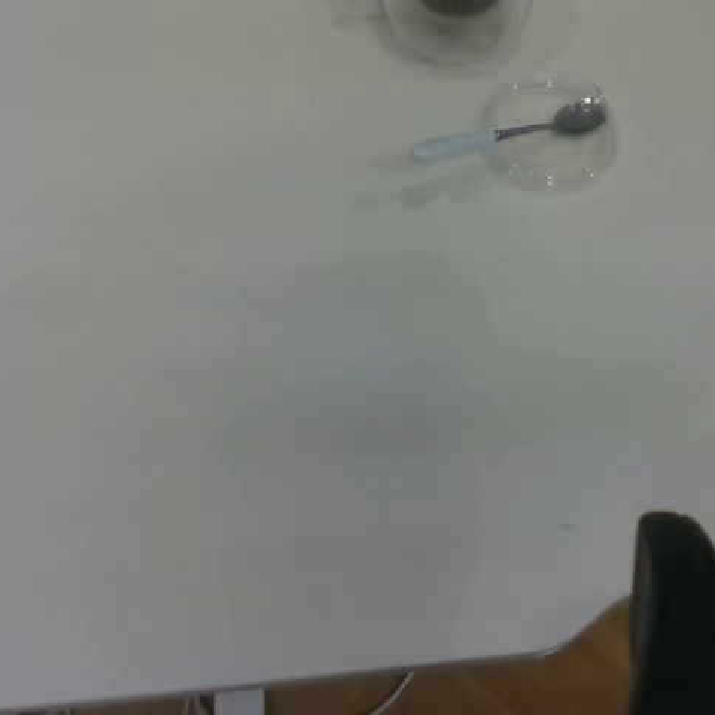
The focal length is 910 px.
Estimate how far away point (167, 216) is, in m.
0.543
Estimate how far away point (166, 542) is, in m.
0.464
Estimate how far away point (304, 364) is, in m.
0.508
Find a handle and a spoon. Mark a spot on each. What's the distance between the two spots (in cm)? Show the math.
Handle: pixel (456, 145), depth ≈ 57.4 cm
Spoon: pixel (578, 118), depth ≈ 58.5 cm
Difference across the image ≈ 8.0 cm
Depth difference = 58.5 - 57.4 = 1.1 cm
Straight-line distance = √(difference across the image² + depth difference²) = √(8.0² + 1.1²) = 8.1 cm
